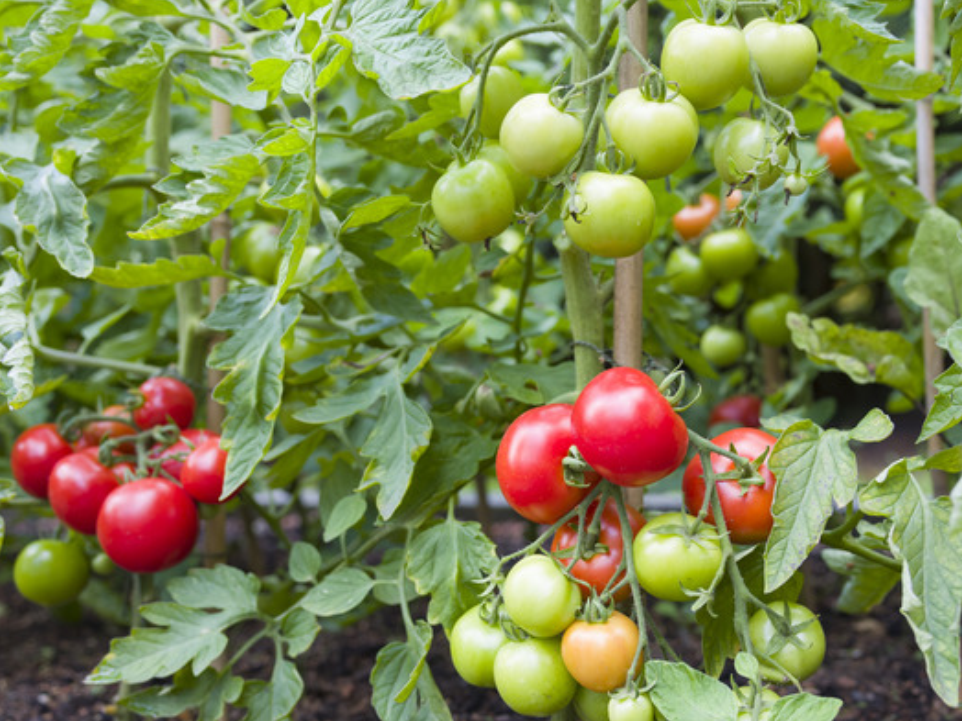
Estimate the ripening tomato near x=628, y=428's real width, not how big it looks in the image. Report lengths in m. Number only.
0.065

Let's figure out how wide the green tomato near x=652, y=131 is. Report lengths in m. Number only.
0.051

